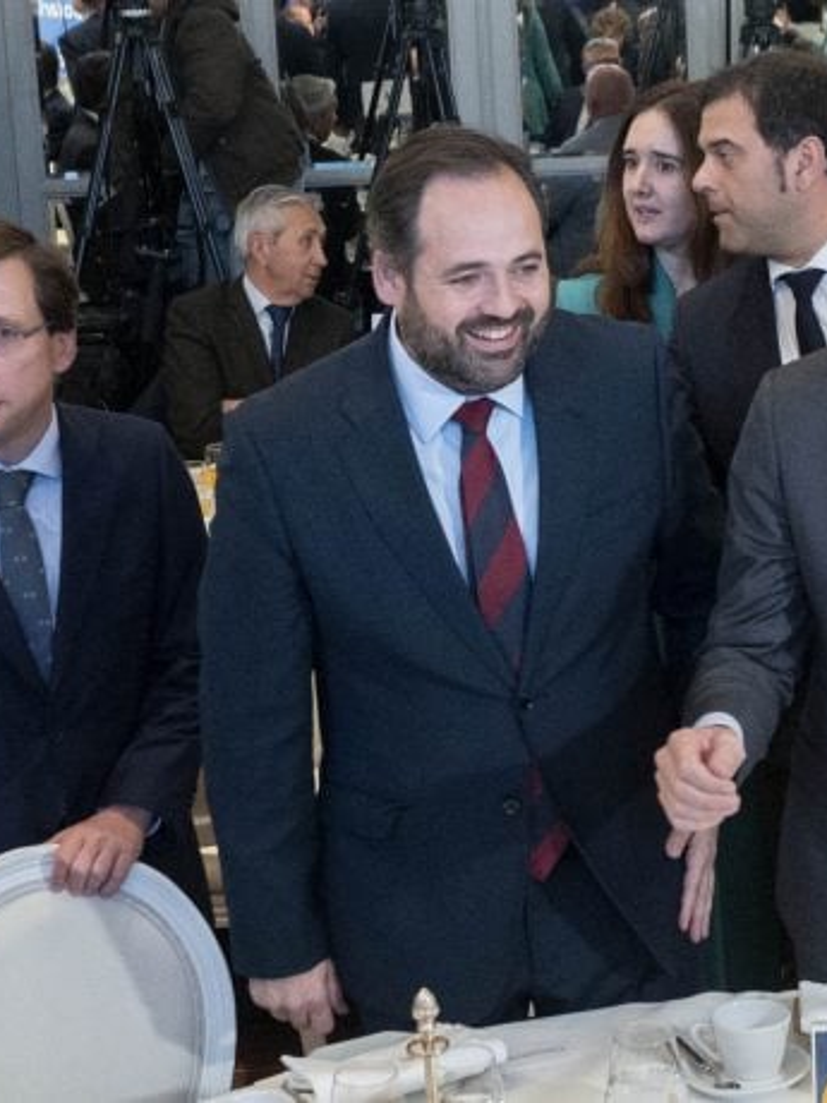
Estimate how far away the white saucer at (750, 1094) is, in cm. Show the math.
Edges: (679, 1073), (809, 1074)
True size: about 11.5 cm
Apparent size = sqrt((809 - 679)^2 + (1074 - 1073)^2) = 130 px
Focal length: about 2230 px
Depth = focal length * true size / apparent size = 2230 * 11.5 / 130 = 197.3 cm
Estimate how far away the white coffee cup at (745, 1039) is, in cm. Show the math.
Edges: (746, 993), (746, 1085)
True size: about 8.2 cm
Apparent size = 1085 - 993 = 92 px
Depth = focal length * true size / apparent size = 2230 * 8.2 / 92 = 198.8 cm
